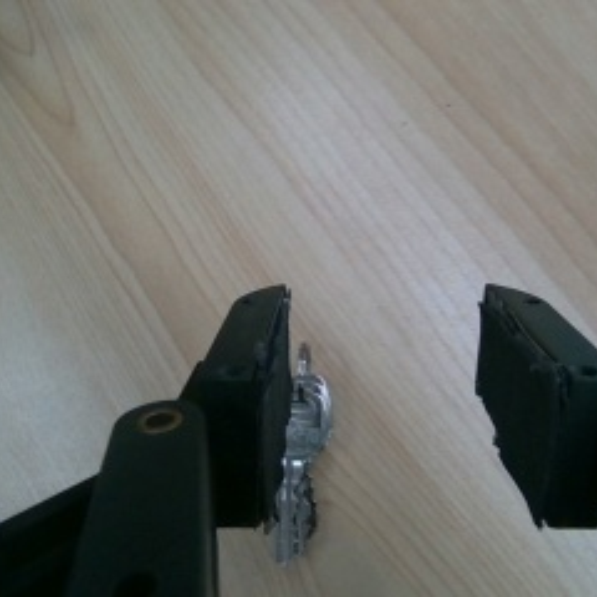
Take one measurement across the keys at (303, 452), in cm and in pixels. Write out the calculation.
True size ≈ 5.9 cm
Edge pixels: (285, 561), (316, 375)
Size in pixels = √((316 - 285)² + (561 - 375)²) = 189 px
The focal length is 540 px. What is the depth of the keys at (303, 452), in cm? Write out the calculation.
Depth = focal length × true size / size in pixels = 540 × 5.9 / 189 = 16.9 cm
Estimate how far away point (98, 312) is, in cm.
19.8
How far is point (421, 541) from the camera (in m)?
0.173
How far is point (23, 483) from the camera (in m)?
0.185
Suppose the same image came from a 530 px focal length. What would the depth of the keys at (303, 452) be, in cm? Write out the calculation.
Depth = focal length × true size / size in pixels = 530 × 5.9 / 189 = 16.5 cm
